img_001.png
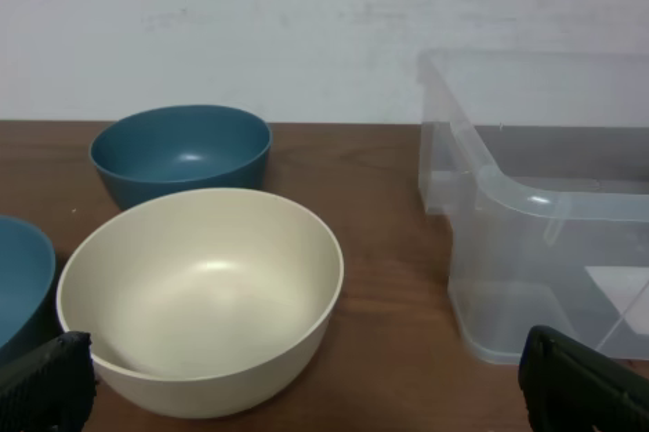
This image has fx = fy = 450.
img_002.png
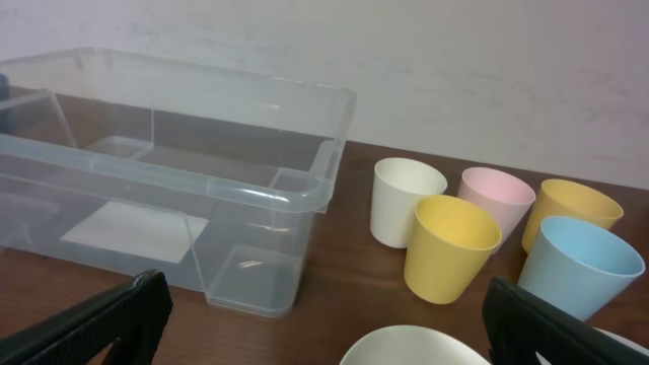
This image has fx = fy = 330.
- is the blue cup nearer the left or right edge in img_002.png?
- Right.
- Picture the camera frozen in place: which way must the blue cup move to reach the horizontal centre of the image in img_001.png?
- Right.
